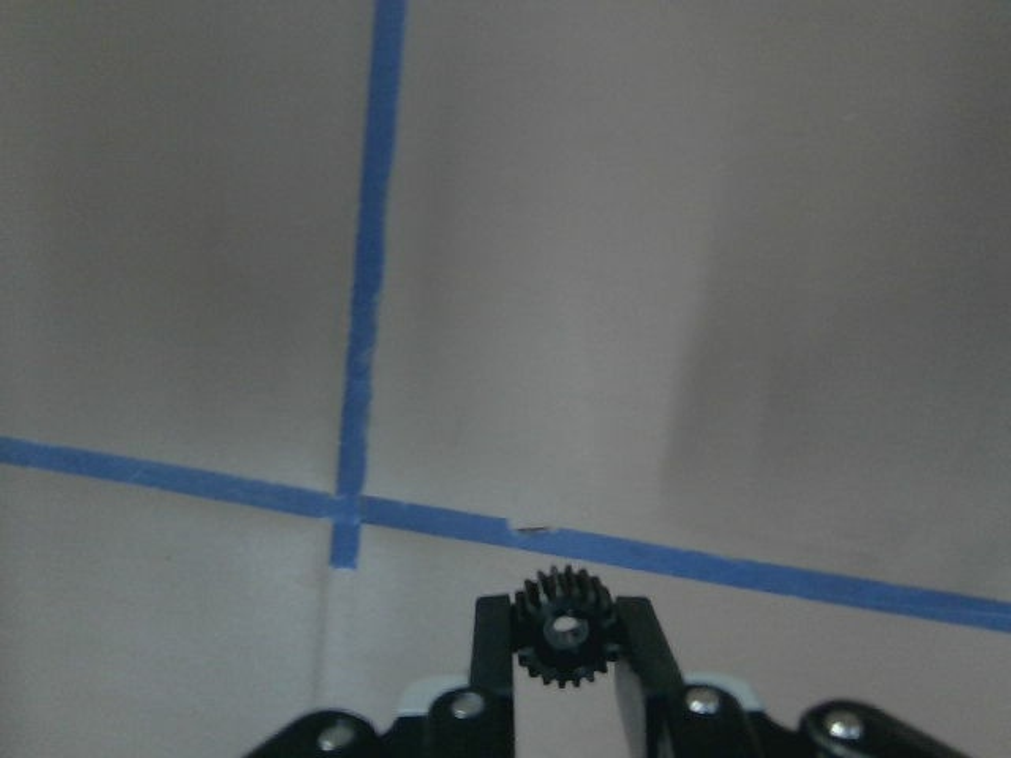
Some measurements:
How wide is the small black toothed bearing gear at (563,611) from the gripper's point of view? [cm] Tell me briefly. The width across the small black toothed bearing gear at (563,611) works out to 2.0 cm.
